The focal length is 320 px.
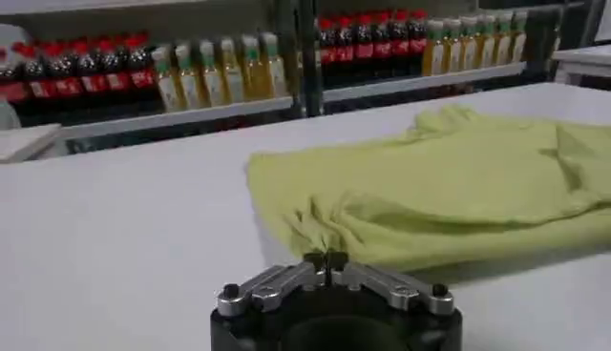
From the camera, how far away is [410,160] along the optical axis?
0.40 metres

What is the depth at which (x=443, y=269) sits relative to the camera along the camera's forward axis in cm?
24.9

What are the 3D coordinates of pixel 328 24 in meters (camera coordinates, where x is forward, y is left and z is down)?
(1.093, -0.078, -0.541)

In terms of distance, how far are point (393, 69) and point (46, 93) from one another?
116.1 centimetres

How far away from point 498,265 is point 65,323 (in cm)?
33.1

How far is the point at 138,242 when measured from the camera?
311 millimetres

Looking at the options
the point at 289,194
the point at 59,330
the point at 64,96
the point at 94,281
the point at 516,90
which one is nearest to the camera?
the point at 59,330

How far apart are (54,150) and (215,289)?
76.6cm

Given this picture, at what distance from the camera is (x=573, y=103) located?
0.60 m

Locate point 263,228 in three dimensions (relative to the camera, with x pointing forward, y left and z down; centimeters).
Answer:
(31.6, 4.4, 4.9)

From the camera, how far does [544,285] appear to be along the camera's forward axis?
8.90 inches

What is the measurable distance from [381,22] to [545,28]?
25.52 inches

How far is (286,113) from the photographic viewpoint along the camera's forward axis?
4.158ft

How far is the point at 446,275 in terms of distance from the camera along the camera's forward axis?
244mm

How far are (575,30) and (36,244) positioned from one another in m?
2.83

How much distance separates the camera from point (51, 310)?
0.793ft

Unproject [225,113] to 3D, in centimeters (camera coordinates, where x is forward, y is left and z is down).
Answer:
(108.4, 27.8, -22.9)

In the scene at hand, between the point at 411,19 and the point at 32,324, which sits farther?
the point at 411,19

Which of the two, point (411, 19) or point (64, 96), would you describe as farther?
point (411, 19)

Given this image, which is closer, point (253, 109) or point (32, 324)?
point (32, 324)

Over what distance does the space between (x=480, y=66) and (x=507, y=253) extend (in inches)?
49.43

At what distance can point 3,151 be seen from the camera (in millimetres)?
614

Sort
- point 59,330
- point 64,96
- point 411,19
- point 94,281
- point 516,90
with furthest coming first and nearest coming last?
point 411,19, point 64,96, point 516,90, point 94,281, point 59,330
